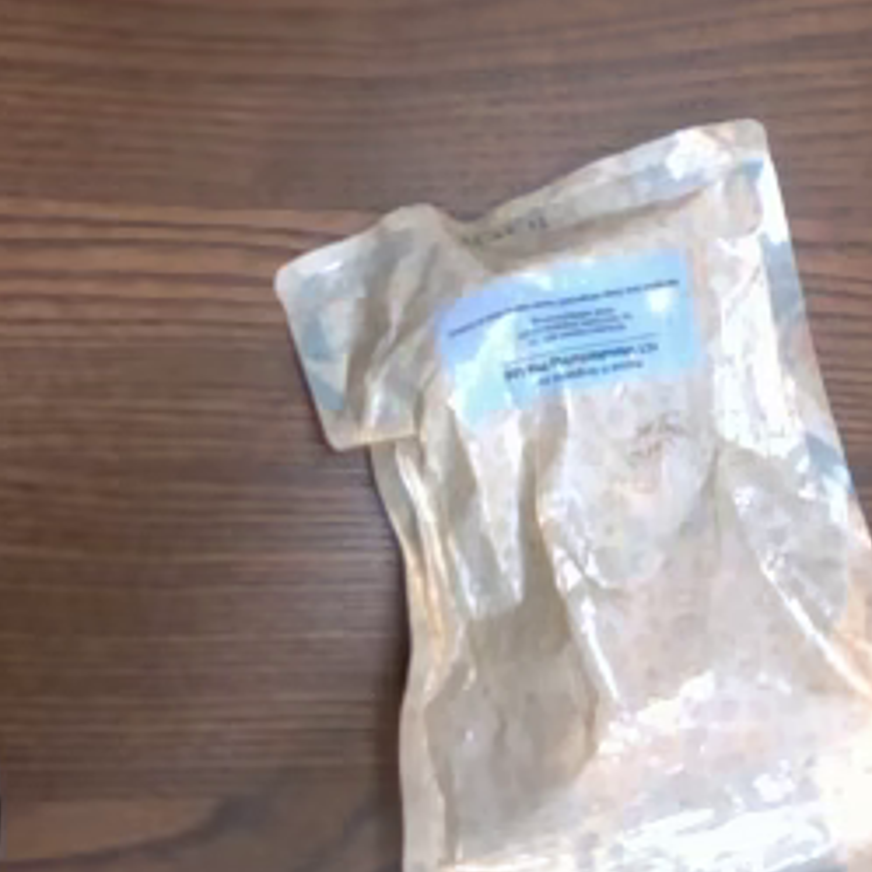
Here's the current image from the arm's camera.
Prompt: Work out how long the label seen at (579, 327) is.
Response: 7.3cm

Prompt: How wide is the label seen at (579, 327), for grasping purposes?
Response: 3.3cm

Prompt: Tell me the distance between the camera and the label seen at (579, 327).
Response: 30.7cm

